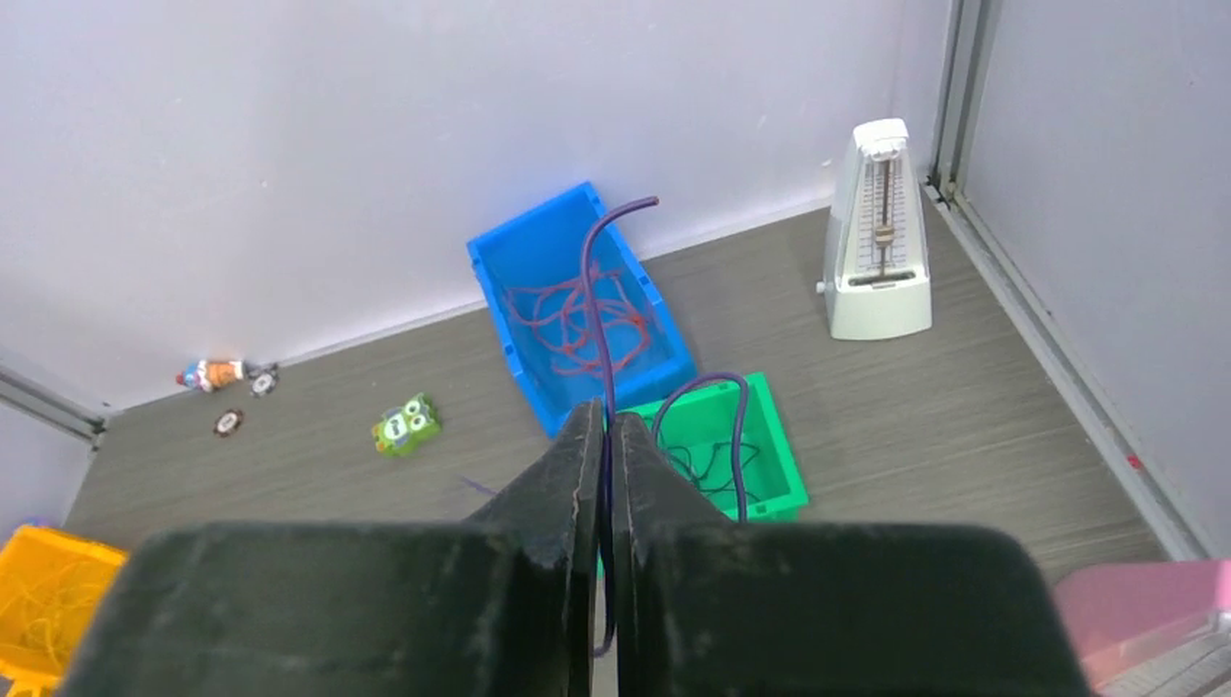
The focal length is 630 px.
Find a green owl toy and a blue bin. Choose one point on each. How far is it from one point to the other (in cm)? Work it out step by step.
Green owl toy: pixel (408, 427), depth ~ 68.2 cm
Blue bin: pixel (527, 254), depth ~ 71.1 cm
Gap across the image ~ 22.9 cm
Depth gap = 71.1 - 68.2 = 2.9 cm
Distance = sqrt(gap across the image**2 + depth gap**2) = sqrt(22.9**2 + 2.9**2) = 23.1 cm
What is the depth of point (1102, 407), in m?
0.532
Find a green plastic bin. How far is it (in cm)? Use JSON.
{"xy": [694, 439], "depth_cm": 58.1}
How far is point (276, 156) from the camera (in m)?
0.619
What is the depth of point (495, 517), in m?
0.082
